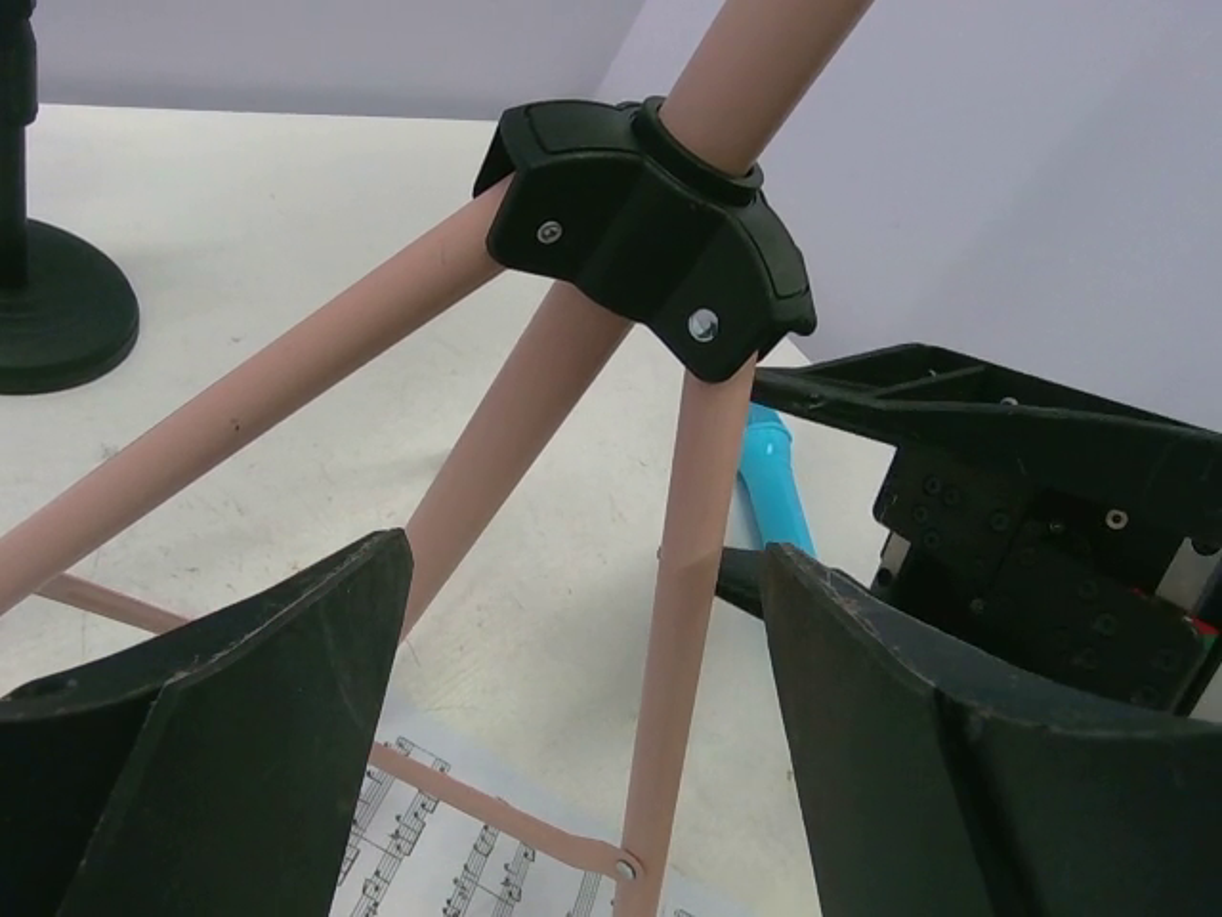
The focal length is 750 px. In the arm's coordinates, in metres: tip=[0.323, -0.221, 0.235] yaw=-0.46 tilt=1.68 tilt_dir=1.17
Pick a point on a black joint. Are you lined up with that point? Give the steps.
Black joint: at (650, 211)
Going straight down, the gripper lands at: (314, 874)
Offset right in the picture ≈ -0.015 m, after correcting for the viewing angle (in raw pixels, the point is right of the landing spot)
Offset up in the picture ≈ 0.041 m
Picture right, in the arm's axes = (cos(yaw), sin(yaw)) = (cos(-0.46), sin(-0.46)) = (0.896, -0.444)
Picture up, in the arm's axes = (-sin(yaw), cos(yaw)) = (0.444, 0.896)
Move = offset right × picture right + offset up × picture up = -0.015 × (0.896, -0.444) + 0.041 × (0.444, 0.896) = (0.005, 0.043) m
New position = tip + move = (0.323, -0.221) + (0.005, 0.043) = (0.328, -0.178) m
Distance to move = √(0.005² + 0.043²) = 0.043 m
Lined up (within 0.02 m)? 0.043 ≥ 0.02, so no
